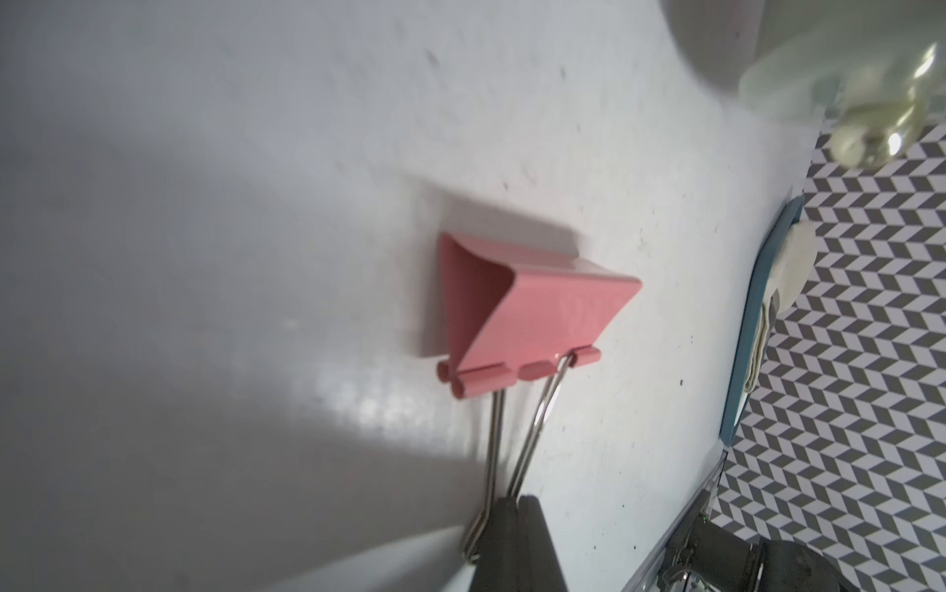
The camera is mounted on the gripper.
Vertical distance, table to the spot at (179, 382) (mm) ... 0
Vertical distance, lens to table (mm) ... 50
